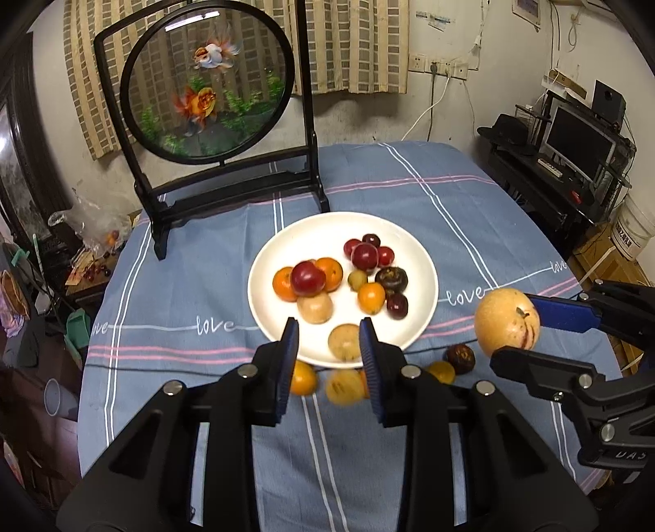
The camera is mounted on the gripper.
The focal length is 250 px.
distance from the surface at x=325, y=314 to the surface at x=212, y=442 (millimetres)? No need to be exact. 259
How far off is the surface at x=136, y=348 from the surface at x=410, y=91 (millimetres)? No need to be exact. 1291
Along the viewing direction, how far away is the surface at x=410, y=91 (millimetres)? No need to be exact. 918
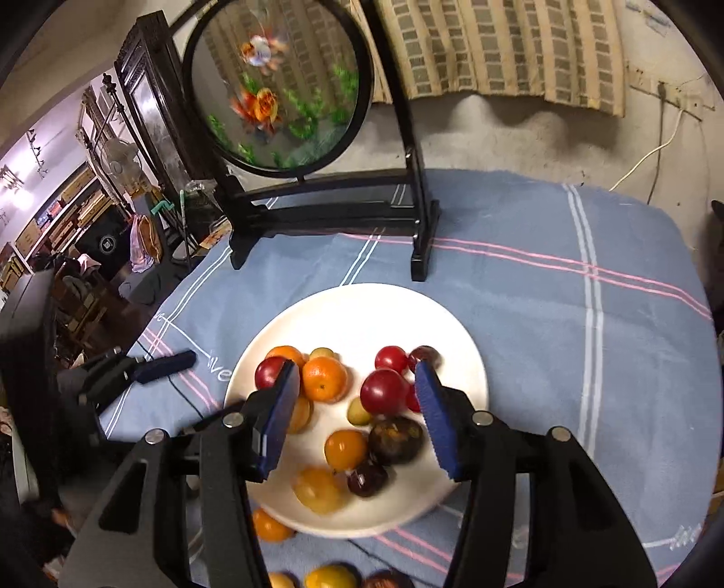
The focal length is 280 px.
distance from the surface at x=331, y=445 to the surface at x=453, y=306 (millimetres)? No need to be exact. 190
How far off is the surface at x=425, y=310 from the surface at x=237, y=85 (millimetres)? No need to be exact. 374
Along the viewing direction, how far away is the surface at x=425, y=310 (millimetres)? No need to be exact. 270
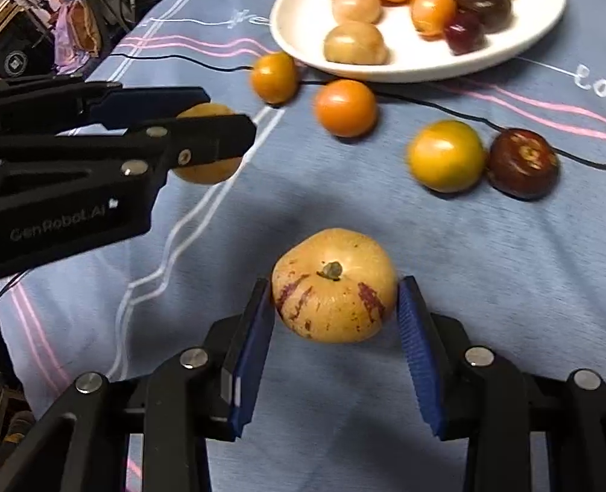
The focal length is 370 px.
distance from the surface at x=187, y=29 to the surface at x=284, y=146 (millimetres)? No need to be exact. 285
How far off is the surface at x=161, y=30 from the surface at x=186, y=18 (millimetres)? No need to be exact. 42
Along the viewing direction, how far away is the surface at x=187, y=29 (millimetres)? No need to be exact. 401
